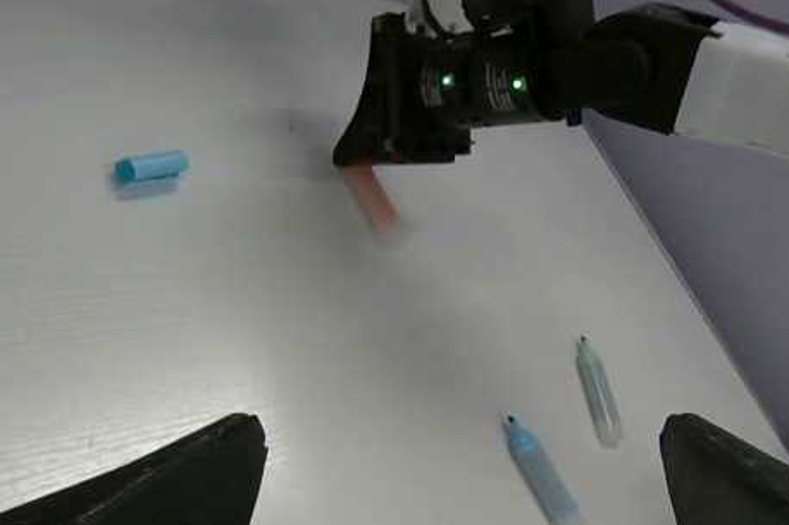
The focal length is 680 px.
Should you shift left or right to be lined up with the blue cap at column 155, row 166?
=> Left.
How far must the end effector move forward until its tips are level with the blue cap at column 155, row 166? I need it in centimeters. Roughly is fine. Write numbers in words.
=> Twenty-seven centimetres.
